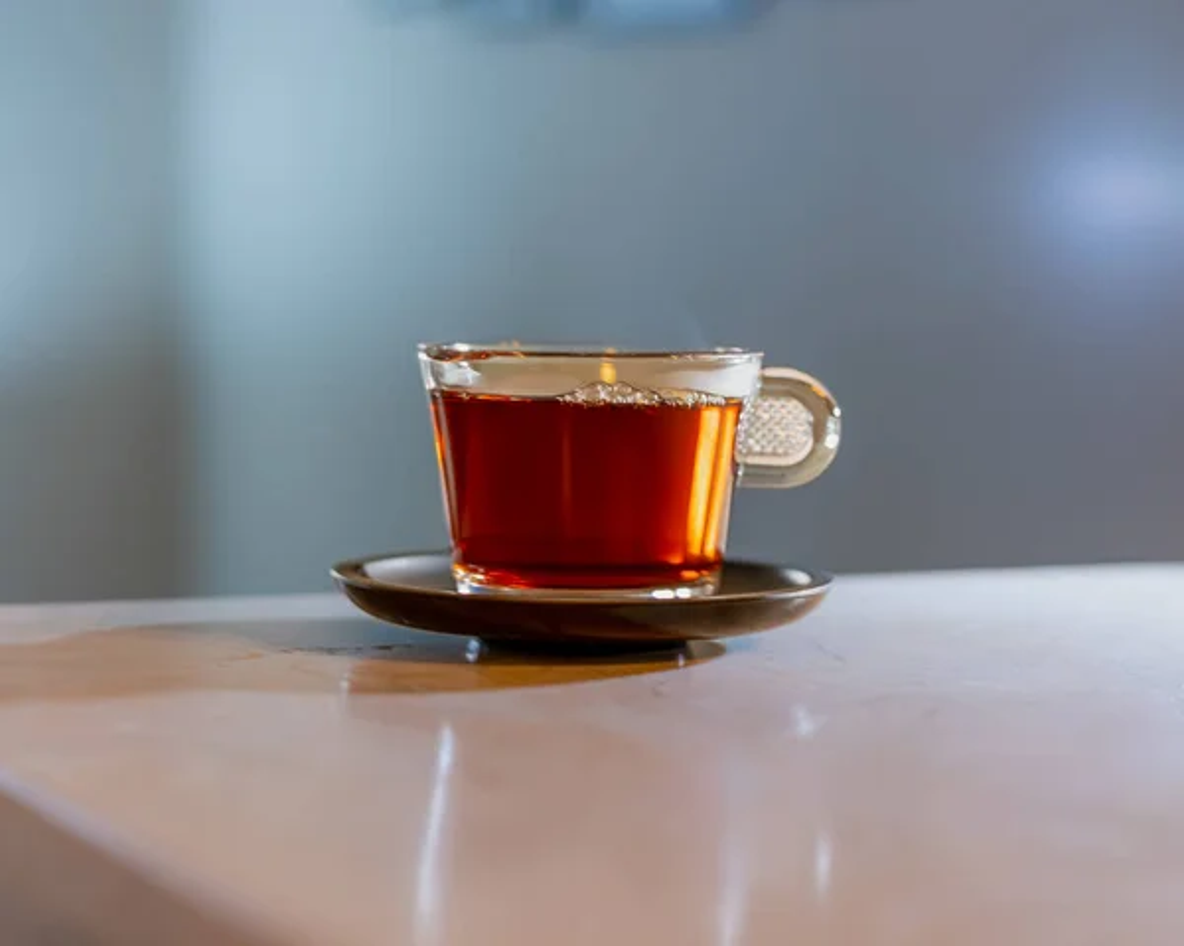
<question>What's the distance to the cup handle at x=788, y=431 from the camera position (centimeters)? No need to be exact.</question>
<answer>66 cm.</answer>
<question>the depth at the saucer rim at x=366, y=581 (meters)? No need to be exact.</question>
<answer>0.60 m.</answer>
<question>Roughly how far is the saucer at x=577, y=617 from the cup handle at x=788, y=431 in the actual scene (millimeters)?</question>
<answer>115 mm.</answer>
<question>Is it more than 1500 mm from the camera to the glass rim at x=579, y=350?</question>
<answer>No.</answer>
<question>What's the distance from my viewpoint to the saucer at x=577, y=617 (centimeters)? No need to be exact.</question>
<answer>57 cm.</answer>
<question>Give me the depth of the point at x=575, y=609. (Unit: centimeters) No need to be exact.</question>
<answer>57 cm.</answer>
